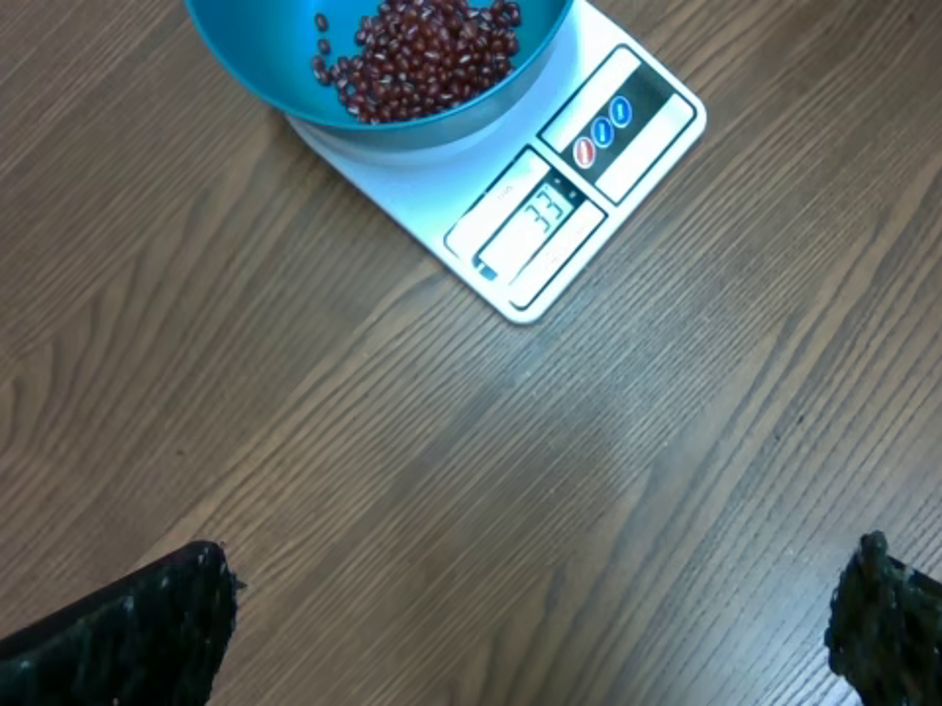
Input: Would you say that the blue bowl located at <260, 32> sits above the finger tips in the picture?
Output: Yes.
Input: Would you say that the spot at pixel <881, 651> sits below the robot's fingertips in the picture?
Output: Yes.
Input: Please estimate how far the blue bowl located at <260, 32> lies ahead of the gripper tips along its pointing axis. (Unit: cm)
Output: Looks like 26 cm.
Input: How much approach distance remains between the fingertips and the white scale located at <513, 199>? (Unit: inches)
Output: Roughly 10 in ahead of the tips.
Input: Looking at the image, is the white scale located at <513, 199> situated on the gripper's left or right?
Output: I'm going with left.
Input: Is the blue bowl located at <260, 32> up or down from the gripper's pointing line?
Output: Move up.
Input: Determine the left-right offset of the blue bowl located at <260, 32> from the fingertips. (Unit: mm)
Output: Just about 131 mm left.
